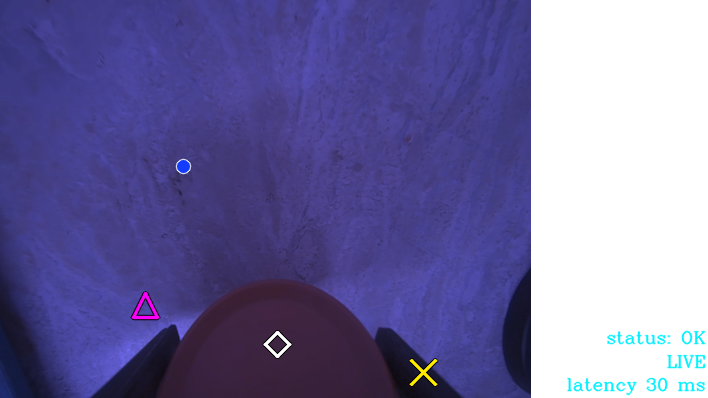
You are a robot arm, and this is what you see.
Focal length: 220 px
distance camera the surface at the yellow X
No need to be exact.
~6 centimeters
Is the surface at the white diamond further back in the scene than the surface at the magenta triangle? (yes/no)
No
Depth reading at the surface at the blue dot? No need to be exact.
~11 centimeters
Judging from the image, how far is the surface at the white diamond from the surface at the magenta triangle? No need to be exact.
~8 centimeters
